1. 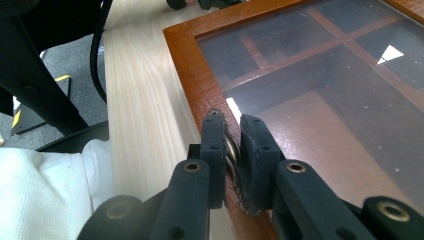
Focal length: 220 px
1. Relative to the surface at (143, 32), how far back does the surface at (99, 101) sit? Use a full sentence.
Along the optical axis, the surface at (99, 101) is offset behind the surface at (143, 32) by 93.2 centimetres.
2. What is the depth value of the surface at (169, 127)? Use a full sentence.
The camera depth at the surface at (169, 127) is 22.0 centimetres.
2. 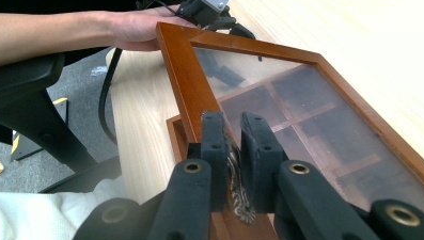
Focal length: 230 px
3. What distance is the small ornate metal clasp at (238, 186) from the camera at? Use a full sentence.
Seen from the camera, the small ornate metal clasp at (238, 186) lies at a depth of 9.6 centimetres.
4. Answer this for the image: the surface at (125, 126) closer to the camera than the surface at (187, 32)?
no
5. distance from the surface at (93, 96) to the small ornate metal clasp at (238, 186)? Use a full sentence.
A string stretched from the surface at (93, 96) to the small ornate metal clasp at (238, 186) would measure 157.9 centimetres.
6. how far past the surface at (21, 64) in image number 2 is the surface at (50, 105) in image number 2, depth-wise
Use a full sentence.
Relative to the camera, the surface at (50, 105) in image number 2 is deeper than the surface at (21, 64) in image number 2 by 7.0 centimetres.
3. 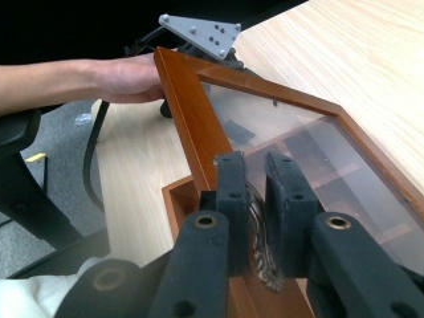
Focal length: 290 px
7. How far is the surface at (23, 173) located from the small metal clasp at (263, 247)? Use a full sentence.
The small metal clasp at (263, 247) lies at a distance from the surface at (23, 173) of about 44.7 centimetres.
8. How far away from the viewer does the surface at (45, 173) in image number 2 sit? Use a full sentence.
The distance from the camera to the surface at (45, 173) in image number 2 is 122.7 centimetres.
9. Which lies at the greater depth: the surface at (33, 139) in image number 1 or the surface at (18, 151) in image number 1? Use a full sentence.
Checking the surface at (33, 139) in image number 1 against the surface at (18, 151) in image number 1, the farther from the camera turns out to be the surface at (33, 139) in image number 1.
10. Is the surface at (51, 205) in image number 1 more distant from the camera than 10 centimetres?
yes
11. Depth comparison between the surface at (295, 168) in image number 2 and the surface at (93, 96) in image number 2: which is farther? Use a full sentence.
Of the surface at (295, 168) in image number 2 and the surface at (93, 96) in image number 2, the one sitting further away is the surface at (93, 96) in image number 2.
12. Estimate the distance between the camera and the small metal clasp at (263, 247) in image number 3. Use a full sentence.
The distance from the camera to the small metal clasp at (263, 247) in image number 3 is 9.5 centimetres.
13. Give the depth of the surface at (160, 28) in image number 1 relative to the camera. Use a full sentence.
Measured from the camera, the surface at (160, 28) in image number 1 is 31.3 centimetres away.
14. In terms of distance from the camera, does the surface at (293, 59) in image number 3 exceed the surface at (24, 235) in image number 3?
no
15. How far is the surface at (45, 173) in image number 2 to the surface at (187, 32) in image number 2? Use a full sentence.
The Euclidean distance from the surface at (45, 173) in image number 2 to the surface at (187, 32) in image number 2 measures 136.9 centimetres.
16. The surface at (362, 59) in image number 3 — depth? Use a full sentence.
The range from the camera to the surface at (362, 59) in image number 3 is 39.3 centimetres.
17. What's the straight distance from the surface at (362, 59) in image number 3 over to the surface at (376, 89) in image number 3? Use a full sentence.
The distance of the surface at (362, 59) in image number 3 from the surface at (376, 89) in image number 3 is about 6.4 centimetres.
